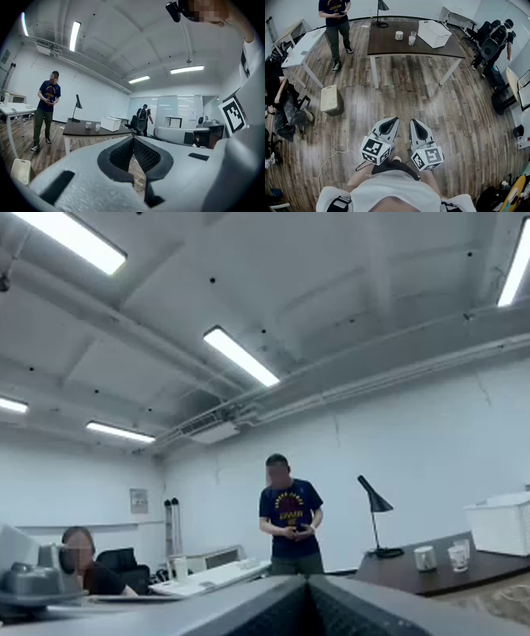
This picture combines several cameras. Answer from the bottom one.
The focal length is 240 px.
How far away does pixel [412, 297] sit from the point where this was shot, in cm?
299.1 centimeters
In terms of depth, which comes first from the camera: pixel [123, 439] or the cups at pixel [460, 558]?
the cups at pixel [460, 558]
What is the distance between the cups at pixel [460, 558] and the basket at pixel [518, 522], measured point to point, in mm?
257 millimeters
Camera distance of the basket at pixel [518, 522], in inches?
20.1 inches
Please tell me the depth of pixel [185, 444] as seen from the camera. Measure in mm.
5562 millimeters
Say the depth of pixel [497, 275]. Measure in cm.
211.6 centimeters
